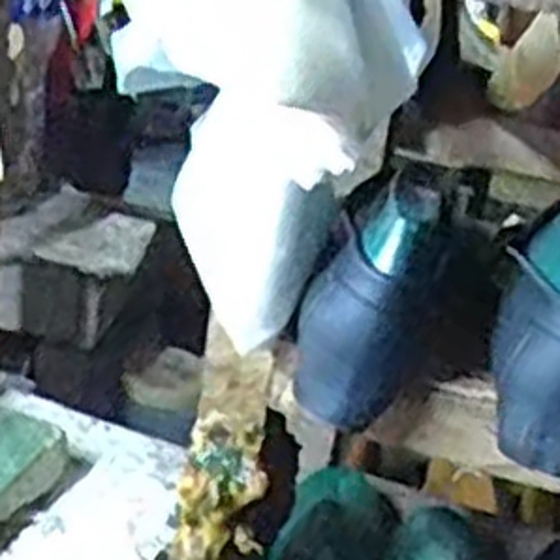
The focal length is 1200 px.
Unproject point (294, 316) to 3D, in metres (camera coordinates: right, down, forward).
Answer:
(0.008, 0.020, 0.676)

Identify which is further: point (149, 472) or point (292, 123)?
point (149, 472)

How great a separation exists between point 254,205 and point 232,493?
0.168 metres

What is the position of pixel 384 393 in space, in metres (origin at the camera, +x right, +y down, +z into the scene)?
(0.056, 0.061, 0.649)

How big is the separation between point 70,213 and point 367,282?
23.37 inches

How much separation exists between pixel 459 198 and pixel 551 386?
1.072ft

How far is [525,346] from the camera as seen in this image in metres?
0.617

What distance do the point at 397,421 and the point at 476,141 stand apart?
317 mm

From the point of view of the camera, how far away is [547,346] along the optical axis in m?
0.606

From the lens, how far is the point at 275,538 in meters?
0.763

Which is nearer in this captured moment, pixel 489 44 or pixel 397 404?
pixel 397 404

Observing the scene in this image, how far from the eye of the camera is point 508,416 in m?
0.620

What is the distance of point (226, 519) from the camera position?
27.51 inches

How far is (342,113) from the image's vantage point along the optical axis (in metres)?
0.623

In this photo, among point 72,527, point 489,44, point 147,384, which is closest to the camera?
point 72,527

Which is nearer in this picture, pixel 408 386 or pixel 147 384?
pixel 408 386

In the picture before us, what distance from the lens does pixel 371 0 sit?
1.929ft

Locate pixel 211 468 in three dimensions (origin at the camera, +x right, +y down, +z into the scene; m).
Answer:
(-0.040, 0.110, 0.701)

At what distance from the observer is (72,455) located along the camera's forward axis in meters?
0.821

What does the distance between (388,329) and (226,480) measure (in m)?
0.136

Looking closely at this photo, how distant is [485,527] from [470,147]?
32.9cm

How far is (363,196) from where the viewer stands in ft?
2.563

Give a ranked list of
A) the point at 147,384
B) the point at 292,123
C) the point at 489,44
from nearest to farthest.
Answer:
1. the point at 292,123
2. the point at 489,44
3. the point at 147,384
